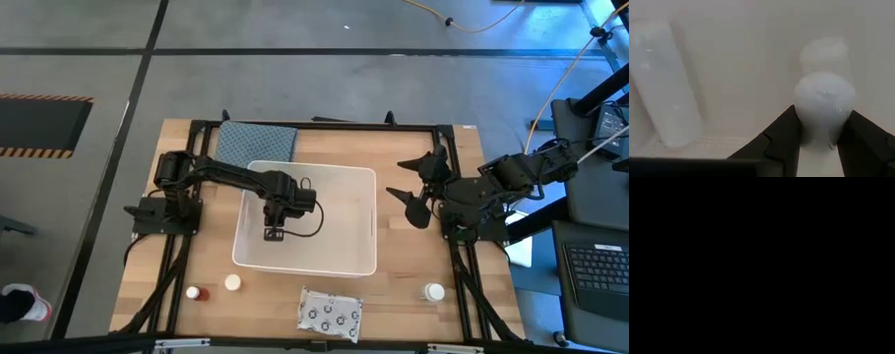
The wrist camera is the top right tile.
- Sanity check: how long is the short white tube at (664,82) really in metres? Format: JSON
- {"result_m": 0.075}
- Need to know the nearer one: the short white tube at (664,82) or the small white round-capped bottle at (824,104). Format: JSON
- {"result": "small white round-capped bottle"}
